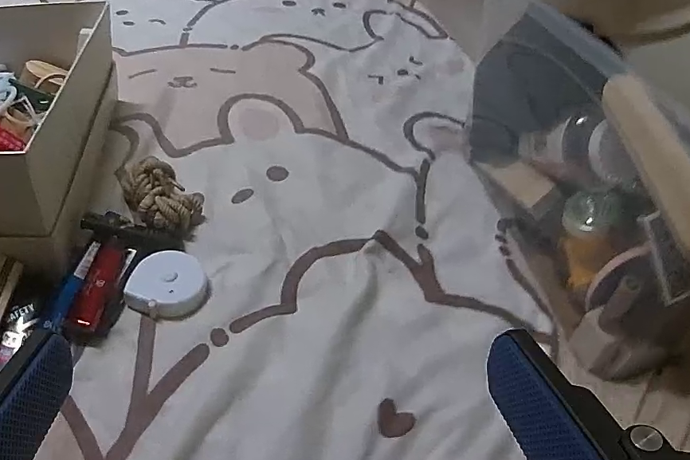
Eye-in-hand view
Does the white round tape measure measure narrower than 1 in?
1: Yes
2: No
2: No
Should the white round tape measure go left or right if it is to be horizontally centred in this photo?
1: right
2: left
1: right
